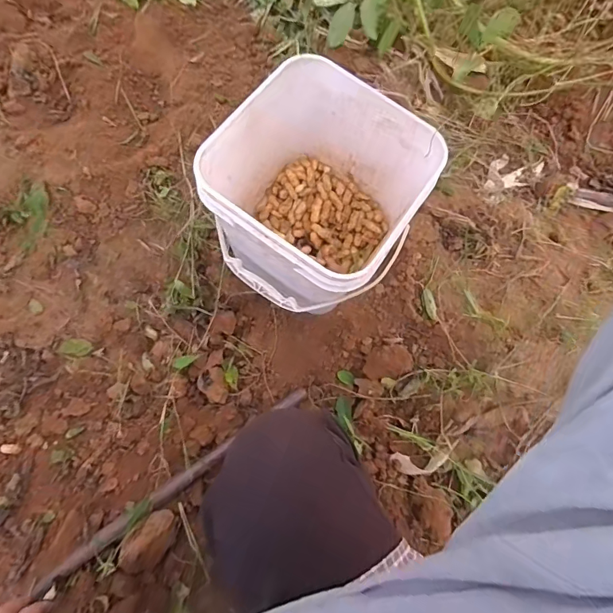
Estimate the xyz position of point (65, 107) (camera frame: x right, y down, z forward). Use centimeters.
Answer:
(-47.7, -39.9, 83.3)

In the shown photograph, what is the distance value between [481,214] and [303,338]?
389 millimetres

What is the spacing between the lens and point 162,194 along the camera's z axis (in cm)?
73.6

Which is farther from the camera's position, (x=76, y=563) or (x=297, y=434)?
(x=76, y=563)

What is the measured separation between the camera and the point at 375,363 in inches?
27.65

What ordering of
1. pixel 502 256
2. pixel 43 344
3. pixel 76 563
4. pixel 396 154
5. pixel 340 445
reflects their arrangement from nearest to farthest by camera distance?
pixel 340 445
pixel 396 154
pixel 76 563
pixel 502 256
pixel 43 344

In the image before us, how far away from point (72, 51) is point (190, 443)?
30.97 inches

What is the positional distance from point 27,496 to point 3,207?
1.662 feet

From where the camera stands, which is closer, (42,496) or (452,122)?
(42,496)

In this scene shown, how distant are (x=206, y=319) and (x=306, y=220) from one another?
0.256 metres

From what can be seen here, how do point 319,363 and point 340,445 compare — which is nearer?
point 340,445

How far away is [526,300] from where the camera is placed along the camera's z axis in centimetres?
66.4

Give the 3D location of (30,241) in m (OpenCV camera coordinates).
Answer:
(-0.513, -0.124, 0.808)

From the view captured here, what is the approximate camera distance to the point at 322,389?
73.1 cm

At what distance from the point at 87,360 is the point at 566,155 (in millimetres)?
1022

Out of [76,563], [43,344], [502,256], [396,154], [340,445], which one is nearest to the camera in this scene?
[340,445]

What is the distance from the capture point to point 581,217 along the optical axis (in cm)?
80.9

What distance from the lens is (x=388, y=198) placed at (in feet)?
2.097

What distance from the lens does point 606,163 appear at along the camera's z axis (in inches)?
33.47

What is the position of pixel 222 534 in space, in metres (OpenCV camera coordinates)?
(-0.080, 0.220, 0.438)

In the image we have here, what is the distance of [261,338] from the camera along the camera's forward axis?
29.27 inches

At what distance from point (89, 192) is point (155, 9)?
17.31 inches

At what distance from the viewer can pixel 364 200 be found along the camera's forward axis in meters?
0.690
